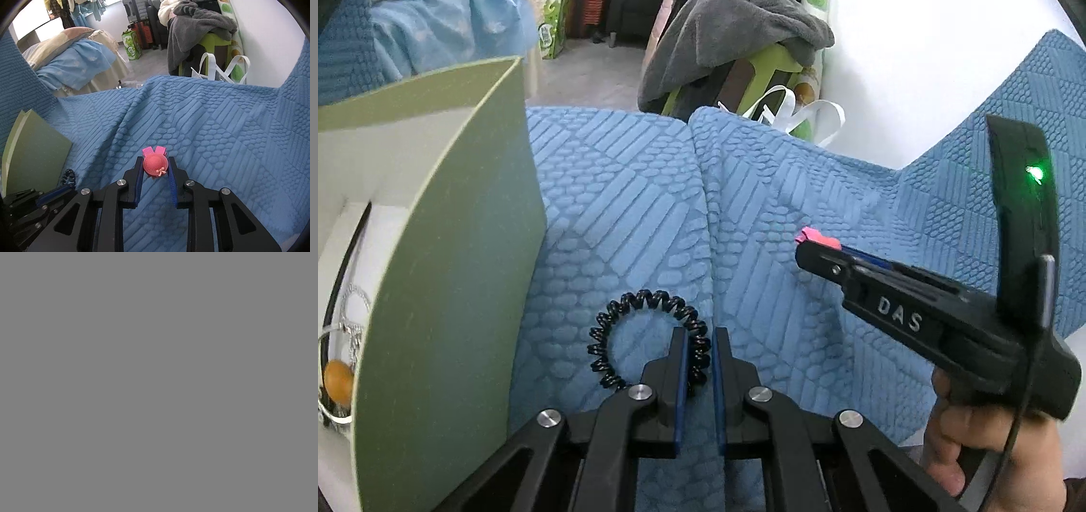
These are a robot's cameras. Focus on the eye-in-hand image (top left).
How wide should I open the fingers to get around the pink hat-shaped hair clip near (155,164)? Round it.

I'd estimate 1in.

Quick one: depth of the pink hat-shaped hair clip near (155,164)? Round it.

It's about 4in away.

